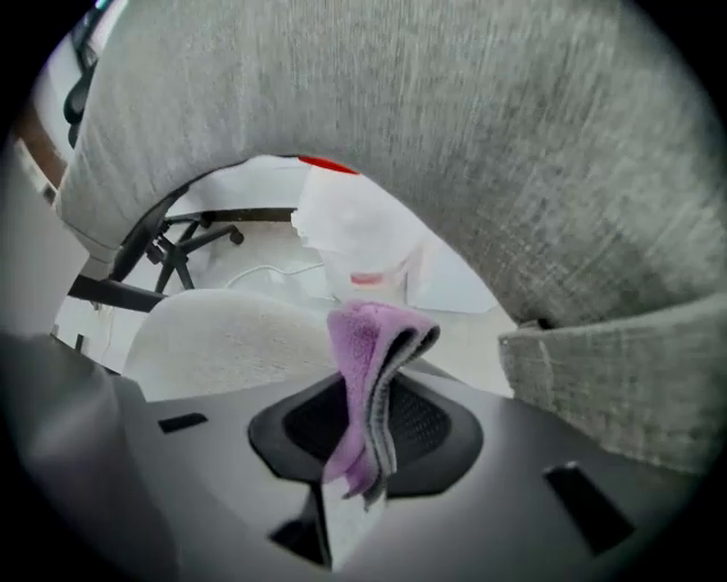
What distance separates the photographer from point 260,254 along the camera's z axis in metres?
0.770

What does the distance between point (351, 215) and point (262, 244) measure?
2.350ft

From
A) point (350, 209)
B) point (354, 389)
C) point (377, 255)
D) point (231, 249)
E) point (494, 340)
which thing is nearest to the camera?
point (354, 389)

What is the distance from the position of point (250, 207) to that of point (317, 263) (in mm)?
477

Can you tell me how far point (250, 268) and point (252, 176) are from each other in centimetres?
42.8

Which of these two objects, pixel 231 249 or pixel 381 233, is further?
pixel 231 249

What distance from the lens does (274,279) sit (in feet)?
2.356

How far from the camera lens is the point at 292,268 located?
2.440 feet

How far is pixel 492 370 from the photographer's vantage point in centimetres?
56.4

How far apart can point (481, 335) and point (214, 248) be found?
1.411 m

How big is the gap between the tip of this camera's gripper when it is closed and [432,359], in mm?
584

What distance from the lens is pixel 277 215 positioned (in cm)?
82.7

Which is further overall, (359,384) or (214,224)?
(214,224)

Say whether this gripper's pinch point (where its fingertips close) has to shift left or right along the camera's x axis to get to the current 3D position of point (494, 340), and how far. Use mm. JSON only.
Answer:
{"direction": "right", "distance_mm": 542}

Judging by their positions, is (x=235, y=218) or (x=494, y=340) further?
(x=235, y=218)

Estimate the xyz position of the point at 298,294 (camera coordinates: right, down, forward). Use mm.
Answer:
(-292, 36, 693)

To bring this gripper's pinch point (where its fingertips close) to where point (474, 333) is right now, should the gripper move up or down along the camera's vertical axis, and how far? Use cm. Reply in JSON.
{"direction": "down", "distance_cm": 14.0}

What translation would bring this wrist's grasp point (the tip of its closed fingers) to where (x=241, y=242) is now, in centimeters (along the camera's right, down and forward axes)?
(-67.5, -28.9, 68.7)

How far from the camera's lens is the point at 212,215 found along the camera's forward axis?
823 millimetres

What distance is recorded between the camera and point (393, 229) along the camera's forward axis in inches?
12.90

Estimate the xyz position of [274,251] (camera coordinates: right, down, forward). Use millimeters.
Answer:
(-459, -170, 778)

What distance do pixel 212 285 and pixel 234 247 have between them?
0.771ft

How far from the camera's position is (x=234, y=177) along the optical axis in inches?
23.60

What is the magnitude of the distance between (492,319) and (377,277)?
0.579m

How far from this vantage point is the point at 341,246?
0.345m

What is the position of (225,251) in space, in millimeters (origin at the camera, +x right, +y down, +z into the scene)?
(-771, -188, 767)

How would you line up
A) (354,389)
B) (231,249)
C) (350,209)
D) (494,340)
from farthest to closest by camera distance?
(231,249) → (494,340) → (350,209) → (354,389)
